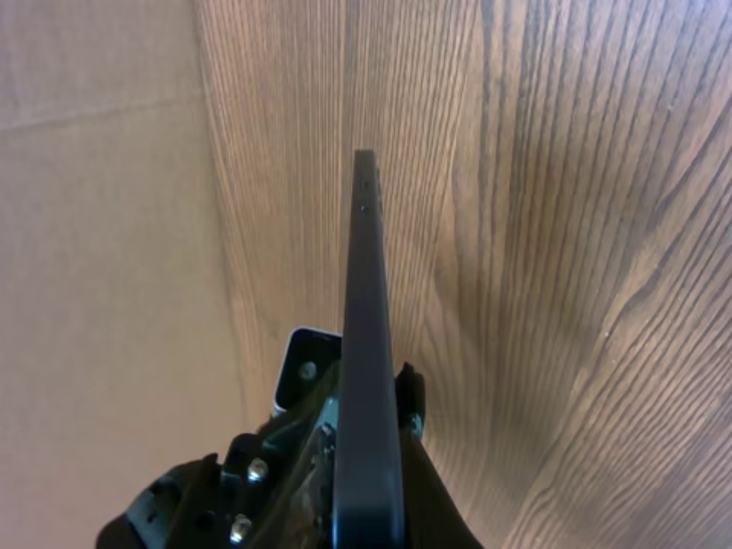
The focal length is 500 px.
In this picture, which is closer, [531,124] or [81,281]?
[531,124]

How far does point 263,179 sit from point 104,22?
0.161 meters

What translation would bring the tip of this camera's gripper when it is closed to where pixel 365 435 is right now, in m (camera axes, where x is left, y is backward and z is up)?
(0.003, 0.023, 0.011)

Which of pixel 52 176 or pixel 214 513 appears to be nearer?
pixel 214 513

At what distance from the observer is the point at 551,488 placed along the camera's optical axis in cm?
38.4

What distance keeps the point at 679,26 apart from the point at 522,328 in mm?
194

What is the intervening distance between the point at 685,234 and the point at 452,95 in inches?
5.88

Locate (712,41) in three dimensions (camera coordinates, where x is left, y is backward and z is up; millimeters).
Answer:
(-150, -206, 101)

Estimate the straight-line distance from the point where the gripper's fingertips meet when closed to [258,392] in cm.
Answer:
57.2

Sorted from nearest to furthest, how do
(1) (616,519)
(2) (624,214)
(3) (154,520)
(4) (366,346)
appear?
1. (4) (366,346)
2. (3) (154,520)
3. (2) (624,214)
4. (1) (616,519)

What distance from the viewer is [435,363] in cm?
40.5

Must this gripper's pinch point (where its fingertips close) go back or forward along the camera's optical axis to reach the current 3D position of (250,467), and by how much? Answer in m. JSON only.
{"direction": "forward", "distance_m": 0.082}

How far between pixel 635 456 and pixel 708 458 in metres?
0.044

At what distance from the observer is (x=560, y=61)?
9.77 inches

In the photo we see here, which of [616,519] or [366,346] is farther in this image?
[616,519]

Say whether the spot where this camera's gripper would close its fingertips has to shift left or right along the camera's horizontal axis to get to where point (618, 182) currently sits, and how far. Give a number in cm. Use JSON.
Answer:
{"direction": "right", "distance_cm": 13.0}

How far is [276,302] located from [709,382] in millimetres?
380

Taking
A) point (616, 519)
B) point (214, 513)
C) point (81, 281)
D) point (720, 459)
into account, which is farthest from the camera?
point (81, 281)

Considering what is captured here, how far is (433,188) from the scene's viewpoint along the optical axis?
33.1 cm

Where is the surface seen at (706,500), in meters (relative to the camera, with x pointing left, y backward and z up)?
(-0.216, -0.304, -0.143)

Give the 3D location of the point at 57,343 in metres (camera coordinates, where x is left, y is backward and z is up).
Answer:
(0.270, -0.439, -0.061)

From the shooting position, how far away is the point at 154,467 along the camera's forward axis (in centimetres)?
60.4

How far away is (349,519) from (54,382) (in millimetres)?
483

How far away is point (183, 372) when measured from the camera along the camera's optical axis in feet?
1.887

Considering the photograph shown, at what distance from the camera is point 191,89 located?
0.432 m

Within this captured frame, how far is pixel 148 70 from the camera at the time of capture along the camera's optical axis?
1.308 ft

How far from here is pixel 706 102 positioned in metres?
0.217
